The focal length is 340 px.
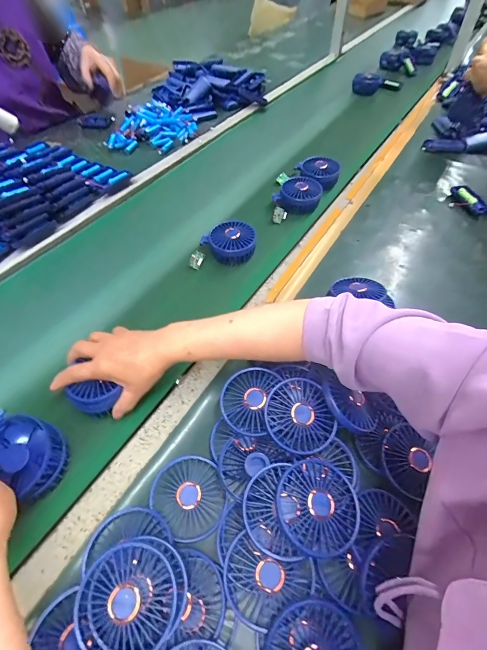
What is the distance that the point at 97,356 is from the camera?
40.8 centimetres

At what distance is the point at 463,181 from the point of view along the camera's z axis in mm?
797

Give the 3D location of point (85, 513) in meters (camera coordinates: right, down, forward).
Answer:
(-0.176, 0.209, 0.375)

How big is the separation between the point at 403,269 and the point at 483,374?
425mm

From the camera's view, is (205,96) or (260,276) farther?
(205,96)

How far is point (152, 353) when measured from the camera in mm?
395

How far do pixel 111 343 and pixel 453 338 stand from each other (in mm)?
368

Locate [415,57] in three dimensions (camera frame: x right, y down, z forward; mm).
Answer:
(571, -890, 1122)

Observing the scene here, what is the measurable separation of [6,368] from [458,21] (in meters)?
2.284

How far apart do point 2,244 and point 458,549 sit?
30.35 inches

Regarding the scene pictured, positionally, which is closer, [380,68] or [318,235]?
[318,235]

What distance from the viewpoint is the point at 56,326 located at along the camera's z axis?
0.697 metres

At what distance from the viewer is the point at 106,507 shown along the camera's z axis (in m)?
0.378

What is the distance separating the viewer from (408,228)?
0.681 m

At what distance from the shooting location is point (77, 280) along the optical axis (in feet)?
2.306

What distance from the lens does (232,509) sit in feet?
1.217

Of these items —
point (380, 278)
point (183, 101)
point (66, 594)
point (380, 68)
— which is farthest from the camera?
point (380, 68)

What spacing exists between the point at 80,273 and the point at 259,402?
50.5 cm

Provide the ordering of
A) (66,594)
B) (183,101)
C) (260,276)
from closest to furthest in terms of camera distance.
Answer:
1. (66,594)
2. (260,276)
3. (183,101)

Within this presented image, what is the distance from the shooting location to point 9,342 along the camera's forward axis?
63.9cm

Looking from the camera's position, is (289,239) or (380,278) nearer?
(380,278)

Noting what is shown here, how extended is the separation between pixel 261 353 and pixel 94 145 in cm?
74.2

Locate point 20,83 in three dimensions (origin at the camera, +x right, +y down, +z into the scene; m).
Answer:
(-0.542, -0.587, 0.820)
